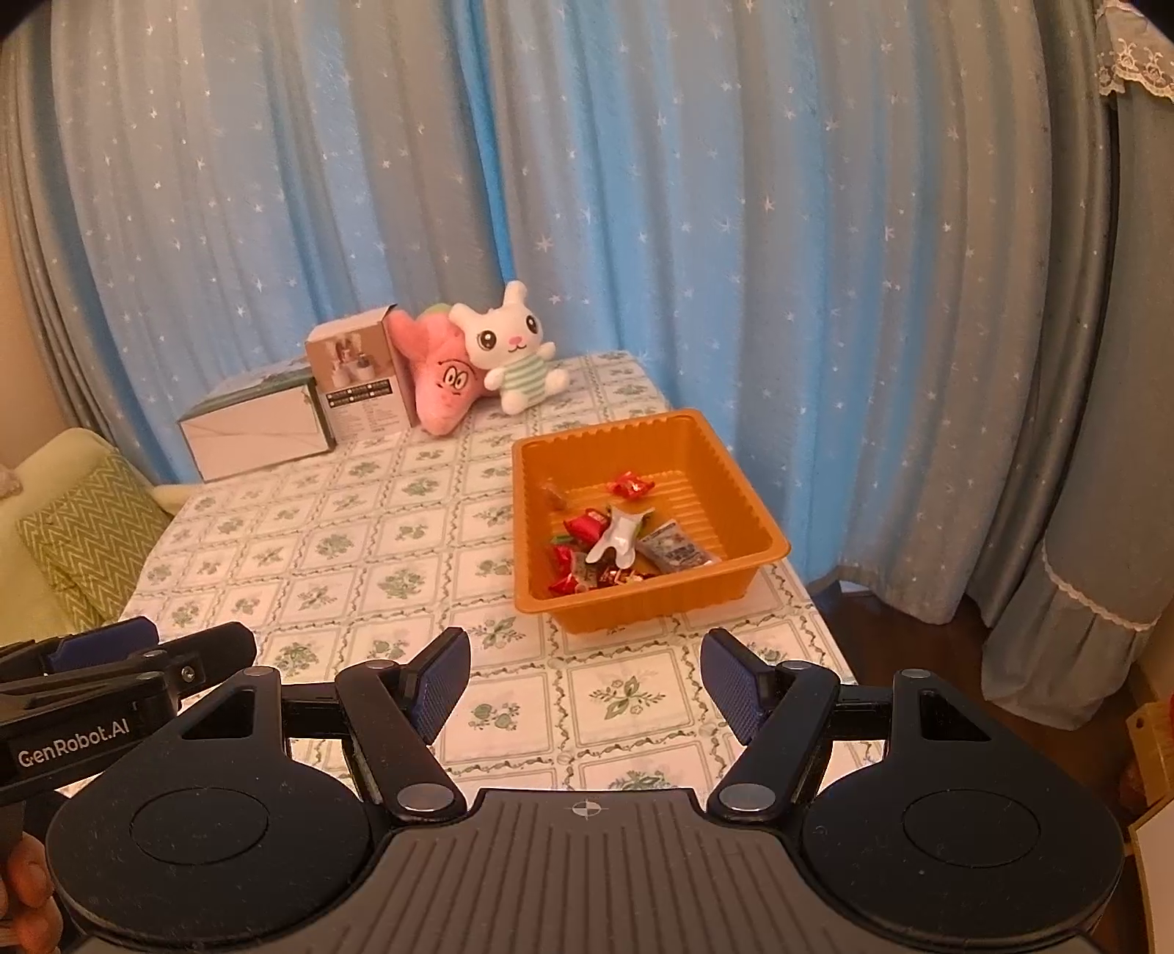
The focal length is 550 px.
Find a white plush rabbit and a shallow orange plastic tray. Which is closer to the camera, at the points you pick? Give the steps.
White plush rabbit: at (503, 339), depth ≈ 75.0 cm
Shallow orange plastic tray: at (703, 492), depth ≈ 56.0 cm
Comparison: 56.0 < 75.0
Answer: shallow orange plastic tray
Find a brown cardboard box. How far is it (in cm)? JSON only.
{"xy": [365, 379], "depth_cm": 77.1}
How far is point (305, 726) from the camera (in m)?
0.080
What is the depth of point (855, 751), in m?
0.291
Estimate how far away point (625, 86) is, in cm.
72.7
